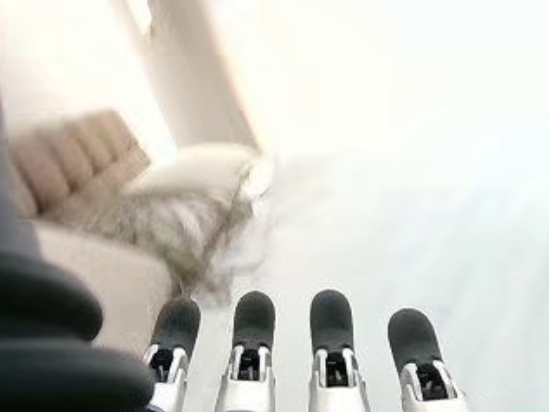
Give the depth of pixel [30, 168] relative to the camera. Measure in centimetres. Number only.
123.3
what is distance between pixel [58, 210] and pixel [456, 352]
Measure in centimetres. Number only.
107.0
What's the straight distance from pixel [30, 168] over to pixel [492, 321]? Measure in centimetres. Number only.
114.5
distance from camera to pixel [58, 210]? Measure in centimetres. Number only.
121.8
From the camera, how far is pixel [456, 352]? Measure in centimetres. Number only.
38.1
